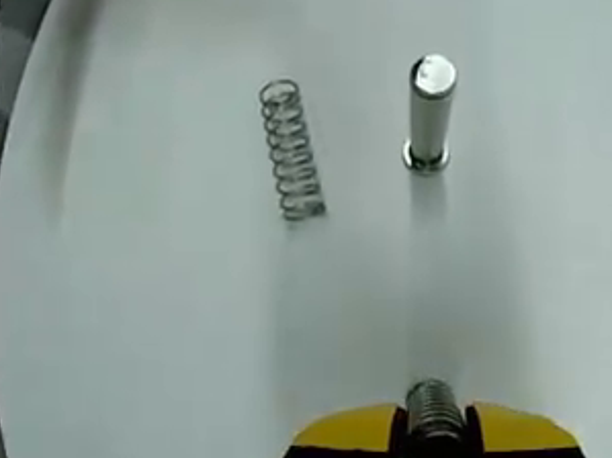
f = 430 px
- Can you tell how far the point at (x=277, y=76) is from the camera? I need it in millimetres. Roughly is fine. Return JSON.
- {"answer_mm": 171}
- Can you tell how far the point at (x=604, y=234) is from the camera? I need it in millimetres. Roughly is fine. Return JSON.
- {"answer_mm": 130}
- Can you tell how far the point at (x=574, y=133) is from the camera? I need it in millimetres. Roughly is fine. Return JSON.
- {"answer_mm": 140}
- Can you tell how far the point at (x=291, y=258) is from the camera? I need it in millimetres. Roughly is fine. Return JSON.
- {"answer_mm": 154}
